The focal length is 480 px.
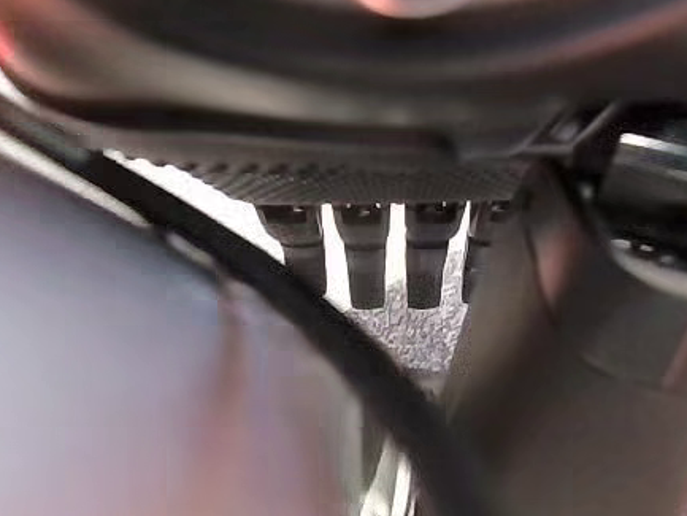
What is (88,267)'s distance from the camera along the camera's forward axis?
7.3cm

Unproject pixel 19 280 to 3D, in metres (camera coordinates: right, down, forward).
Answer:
(-0.041, 0.003, 0.066)

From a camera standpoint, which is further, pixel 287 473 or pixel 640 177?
pixel 287 473

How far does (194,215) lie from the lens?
8.2cm

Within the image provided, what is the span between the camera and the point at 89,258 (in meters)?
0.074

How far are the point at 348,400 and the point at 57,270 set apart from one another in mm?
72

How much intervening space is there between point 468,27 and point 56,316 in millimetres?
61

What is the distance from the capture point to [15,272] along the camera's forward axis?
0.066m

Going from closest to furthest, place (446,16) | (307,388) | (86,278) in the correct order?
(446,16), (86,278), (307,388)

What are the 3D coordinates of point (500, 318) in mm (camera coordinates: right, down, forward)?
(19, 7, 57)

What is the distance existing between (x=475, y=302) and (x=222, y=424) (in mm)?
47

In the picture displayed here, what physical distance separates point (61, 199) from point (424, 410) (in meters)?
0.060

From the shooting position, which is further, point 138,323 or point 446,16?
point 138,323

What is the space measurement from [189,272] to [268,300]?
0.060ft

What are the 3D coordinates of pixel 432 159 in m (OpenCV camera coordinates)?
(0.012, -0.013, 0.067)

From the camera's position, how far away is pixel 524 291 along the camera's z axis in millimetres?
54

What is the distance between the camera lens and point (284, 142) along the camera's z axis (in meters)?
0.067

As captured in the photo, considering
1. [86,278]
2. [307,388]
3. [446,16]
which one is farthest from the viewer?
[307,388]

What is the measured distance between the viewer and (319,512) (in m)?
0.093

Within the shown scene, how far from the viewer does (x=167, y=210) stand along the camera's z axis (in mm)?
82

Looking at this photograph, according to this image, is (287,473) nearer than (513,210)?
No

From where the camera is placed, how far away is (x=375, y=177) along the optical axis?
0.256ft

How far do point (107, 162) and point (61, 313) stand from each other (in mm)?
26
